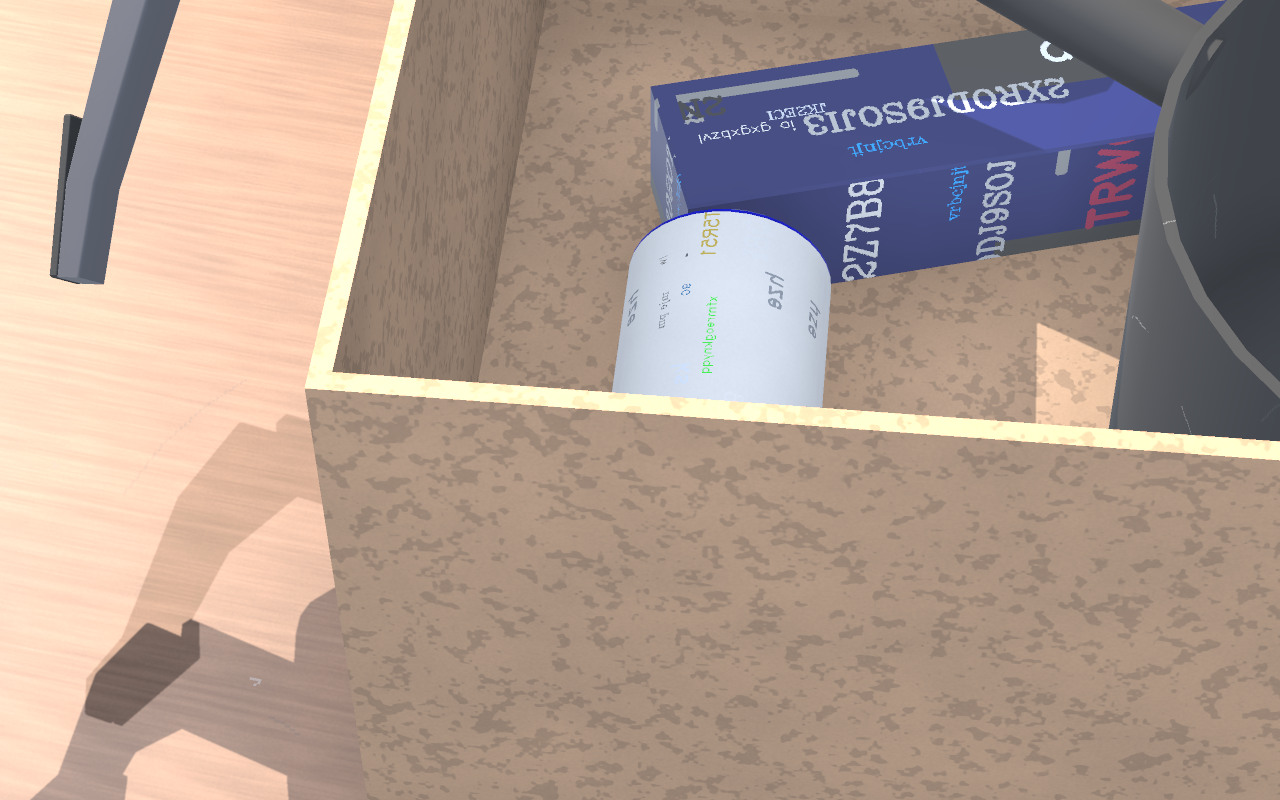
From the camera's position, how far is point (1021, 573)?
539 millimetres

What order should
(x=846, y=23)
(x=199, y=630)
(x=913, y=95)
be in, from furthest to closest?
(x=846, y=23)
(x=913, y=95)
(x=199, y=630)

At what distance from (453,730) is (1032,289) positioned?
0.777ft

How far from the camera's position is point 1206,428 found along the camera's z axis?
0.61m

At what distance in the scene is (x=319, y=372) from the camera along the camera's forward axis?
51.9cm

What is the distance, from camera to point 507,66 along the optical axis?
0.75m

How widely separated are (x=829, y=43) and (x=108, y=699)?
0.971 ft

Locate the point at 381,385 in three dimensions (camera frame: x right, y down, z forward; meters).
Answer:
(-0.048, -0.003, 0.517)

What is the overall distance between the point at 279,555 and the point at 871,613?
0.668 feet

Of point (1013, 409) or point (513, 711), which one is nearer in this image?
point (513, 711)

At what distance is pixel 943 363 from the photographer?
2.426 ft

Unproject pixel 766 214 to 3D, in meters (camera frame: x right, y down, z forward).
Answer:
(0.033, -0.049, 0.730)

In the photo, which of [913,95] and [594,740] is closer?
[594,740]

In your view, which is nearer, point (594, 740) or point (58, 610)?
point (594, 740)

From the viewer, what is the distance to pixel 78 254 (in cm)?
60.7

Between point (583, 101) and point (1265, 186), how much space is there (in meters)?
0.20

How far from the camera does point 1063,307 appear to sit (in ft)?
2.47

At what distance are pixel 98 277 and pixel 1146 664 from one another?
24.3cm

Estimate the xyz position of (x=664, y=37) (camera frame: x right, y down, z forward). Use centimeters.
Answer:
(0.7, -10.8, 82.2)

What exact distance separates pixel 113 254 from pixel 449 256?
0.15 metres

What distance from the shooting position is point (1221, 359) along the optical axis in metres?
0.60

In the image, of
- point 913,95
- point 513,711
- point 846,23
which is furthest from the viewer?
point 846,23

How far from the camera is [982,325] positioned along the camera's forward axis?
748 millimetres
